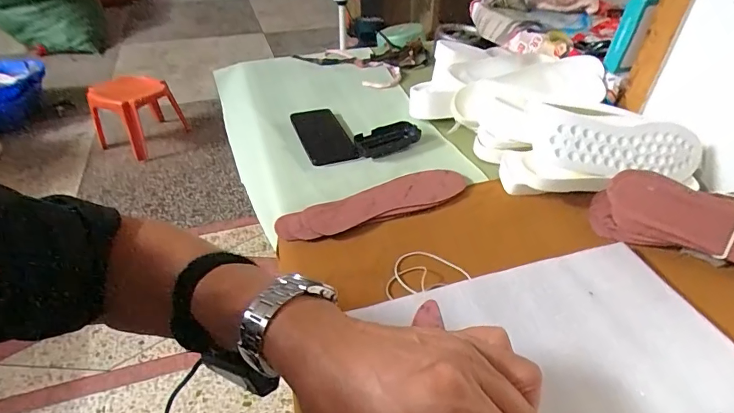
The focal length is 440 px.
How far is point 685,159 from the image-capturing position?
1.998 ft

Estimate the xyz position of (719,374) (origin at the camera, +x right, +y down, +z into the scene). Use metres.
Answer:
(0.327, 0.156, 0.406)

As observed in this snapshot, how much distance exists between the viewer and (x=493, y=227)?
1.906 ft

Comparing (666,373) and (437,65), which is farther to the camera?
(437,65)

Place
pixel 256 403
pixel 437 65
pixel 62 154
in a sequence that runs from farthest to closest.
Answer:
pixel 62 154
pixel 256 403
pixel 437 65

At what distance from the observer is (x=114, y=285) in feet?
1.07

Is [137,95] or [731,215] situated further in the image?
[137,95]

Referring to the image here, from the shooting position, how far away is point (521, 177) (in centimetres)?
59.8

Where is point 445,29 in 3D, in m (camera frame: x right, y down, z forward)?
(0.190, -0.431, 1.066)

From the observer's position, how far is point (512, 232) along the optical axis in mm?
578

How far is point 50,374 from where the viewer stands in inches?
45.30

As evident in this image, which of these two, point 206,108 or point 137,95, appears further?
point 206,108

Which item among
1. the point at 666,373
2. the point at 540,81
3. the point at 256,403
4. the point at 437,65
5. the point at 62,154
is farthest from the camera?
the point at 62,154

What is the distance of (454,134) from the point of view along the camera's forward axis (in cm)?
73.9

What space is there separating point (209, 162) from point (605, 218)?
1719mm

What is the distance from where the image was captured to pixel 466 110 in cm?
70.9

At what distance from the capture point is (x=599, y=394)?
0.40m

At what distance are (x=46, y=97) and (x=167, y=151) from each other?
816 mm

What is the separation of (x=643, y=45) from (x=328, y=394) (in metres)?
0.74

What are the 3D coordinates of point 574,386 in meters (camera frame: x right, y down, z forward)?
(0.190, 0.165, 0.402)

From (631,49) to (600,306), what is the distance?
0.47 metres

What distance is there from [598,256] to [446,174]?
23.1cm

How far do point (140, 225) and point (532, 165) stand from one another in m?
0.48
